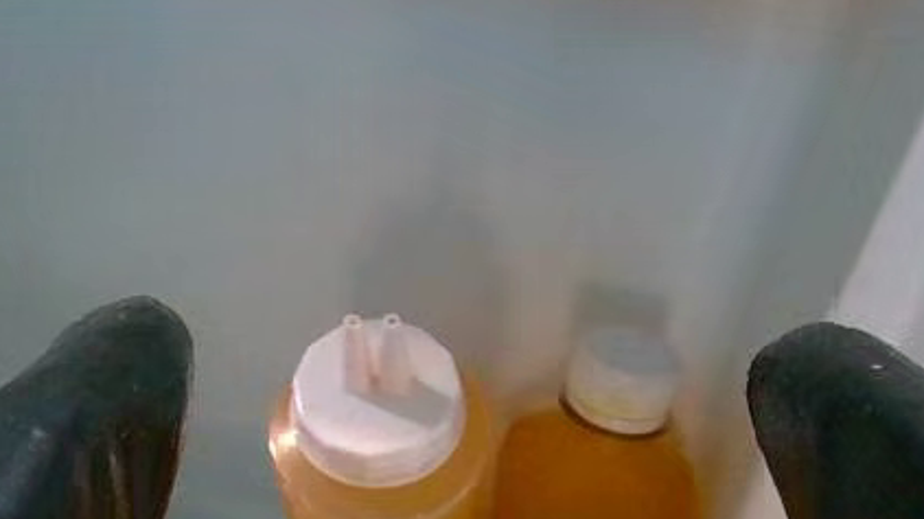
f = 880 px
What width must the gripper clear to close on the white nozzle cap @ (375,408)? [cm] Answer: Approx. 4.0 cm
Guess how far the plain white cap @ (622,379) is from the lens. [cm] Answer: Approx. 22.0 cm
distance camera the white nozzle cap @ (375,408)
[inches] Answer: Approx. 8.0 in
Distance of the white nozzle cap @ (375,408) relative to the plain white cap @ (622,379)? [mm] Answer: Approx. 64 mm
